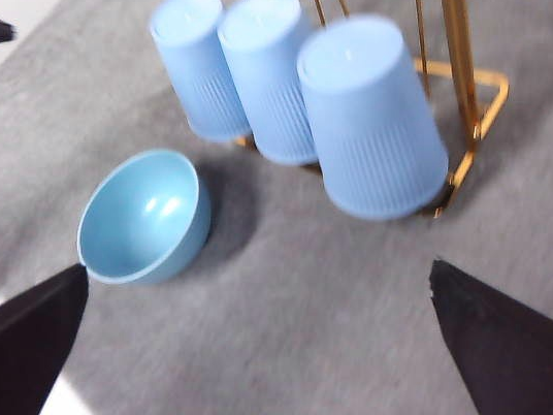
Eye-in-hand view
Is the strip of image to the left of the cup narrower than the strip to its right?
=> no
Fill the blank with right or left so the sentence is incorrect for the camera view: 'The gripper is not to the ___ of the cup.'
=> left
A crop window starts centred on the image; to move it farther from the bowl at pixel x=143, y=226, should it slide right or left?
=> right
